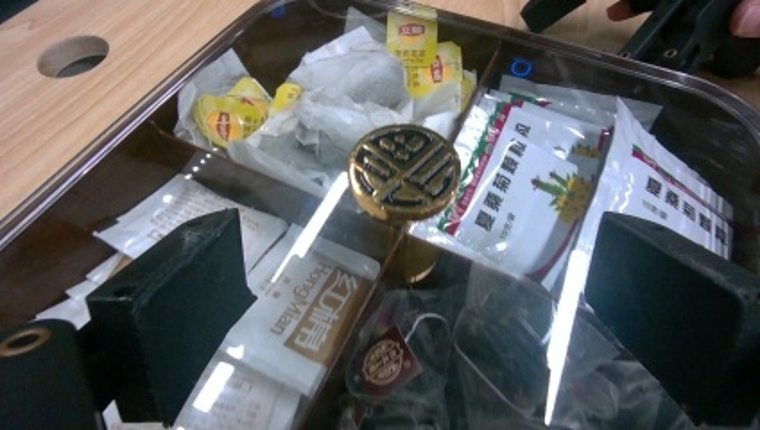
Suppose scene points in front of the lens get negative z values. Which object's z is the maximum of the two, the round gold medallion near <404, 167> or the yellow tag near <413, 31>?
the round gold medallion
After turning the picture upside down, would the round gold medallion end up nearer the top edge than the yellow tag near <413, 31>?
yes
